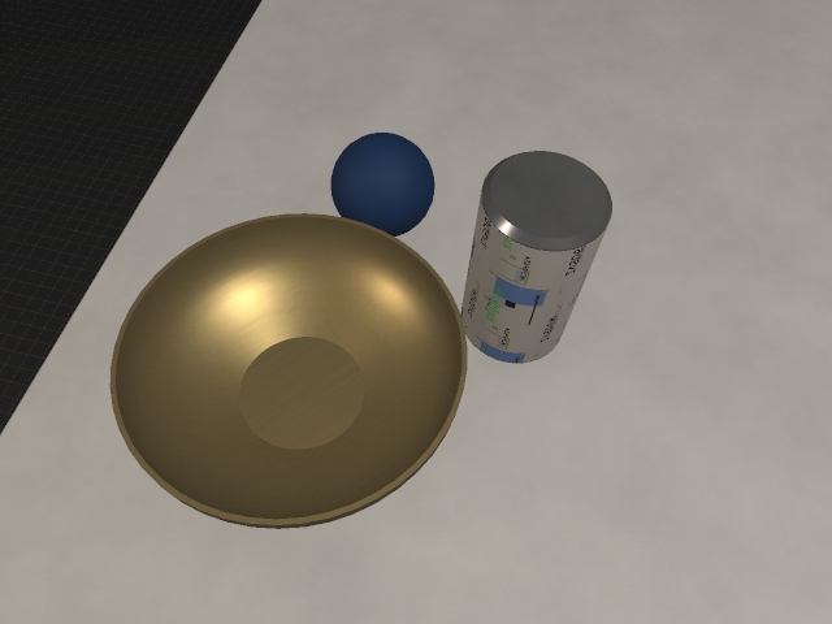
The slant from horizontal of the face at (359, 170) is 35°.
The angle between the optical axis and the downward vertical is 33°.
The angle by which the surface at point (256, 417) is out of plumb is 90°.
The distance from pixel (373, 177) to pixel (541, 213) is 13 cm.
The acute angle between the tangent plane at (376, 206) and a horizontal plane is 65°.
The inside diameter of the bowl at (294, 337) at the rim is 18 cm.
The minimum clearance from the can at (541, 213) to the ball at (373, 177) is 5 cm.
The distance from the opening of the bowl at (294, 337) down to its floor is 5 cm.
